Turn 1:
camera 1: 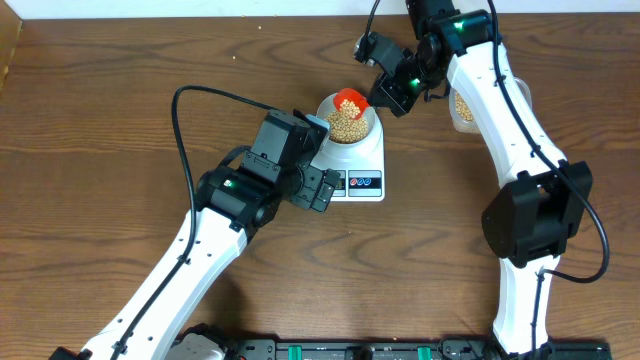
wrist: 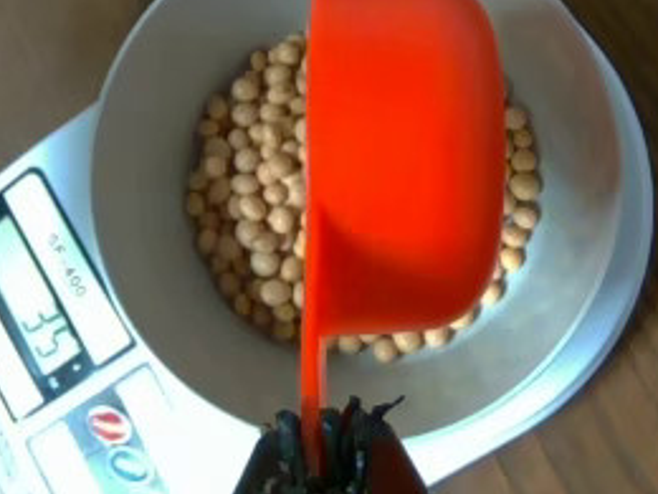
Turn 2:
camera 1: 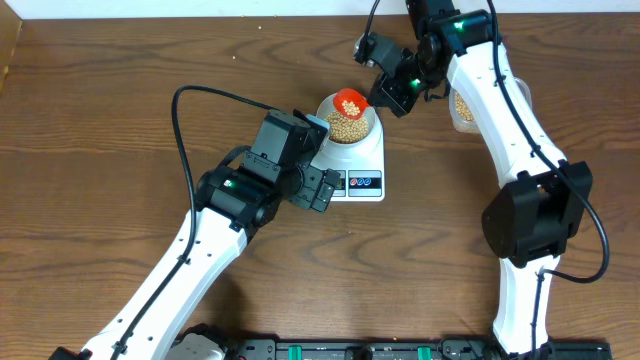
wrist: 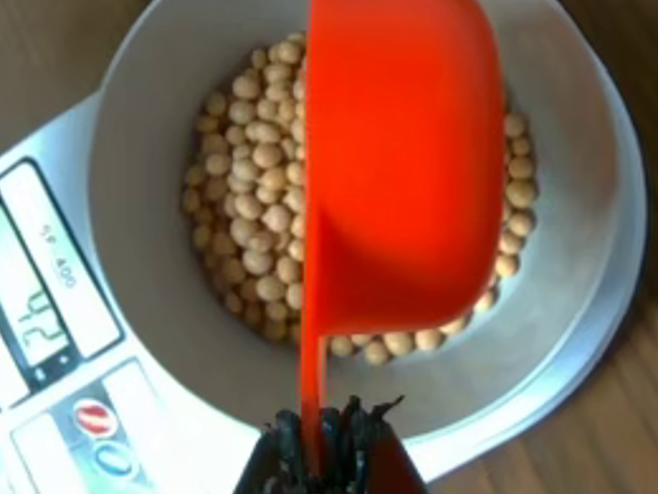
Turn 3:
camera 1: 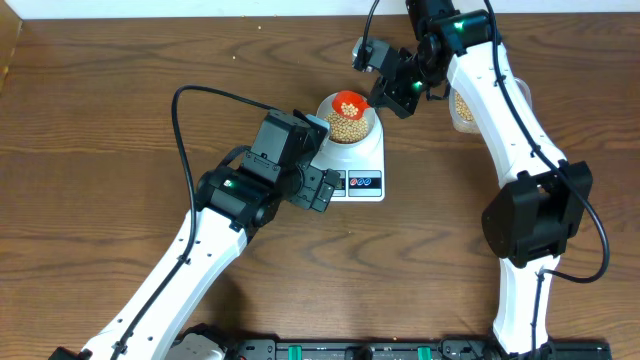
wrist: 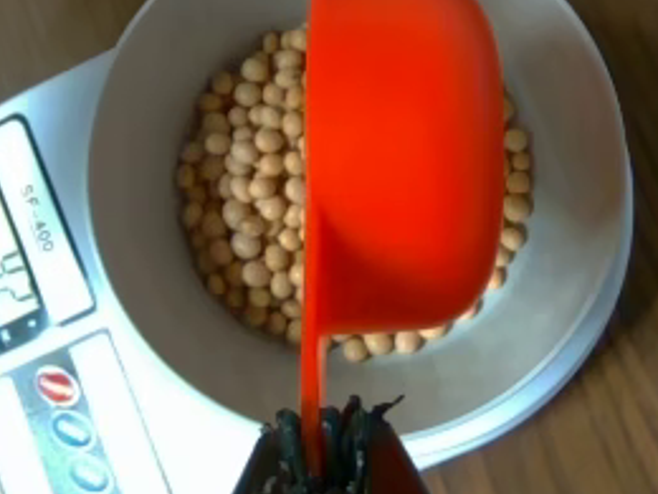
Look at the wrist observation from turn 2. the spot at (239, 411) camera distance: 186 mm
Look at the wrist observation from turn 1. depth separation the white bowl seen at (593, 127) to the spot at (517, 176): 33 mm
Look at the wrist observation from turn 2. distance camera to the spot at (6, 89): 286 mm
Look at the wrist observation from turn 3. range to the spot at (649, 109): 252 mm
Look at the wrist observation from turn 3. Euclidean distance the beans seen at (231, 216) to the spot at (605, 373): 124 mm
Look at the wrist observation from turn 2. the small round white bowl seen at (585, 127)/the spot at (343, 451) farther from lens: The small round white bowl seen at (585, 127)
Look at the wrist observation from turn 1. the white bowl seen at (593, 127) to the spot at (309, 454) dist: 113 mm
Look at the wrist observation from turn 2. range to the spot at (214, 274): 219 mm
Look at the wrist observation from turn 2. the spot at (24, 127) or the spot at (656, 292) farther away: The spot at (24, 127)
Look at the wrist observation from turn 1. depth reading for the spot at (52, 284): 263 mm
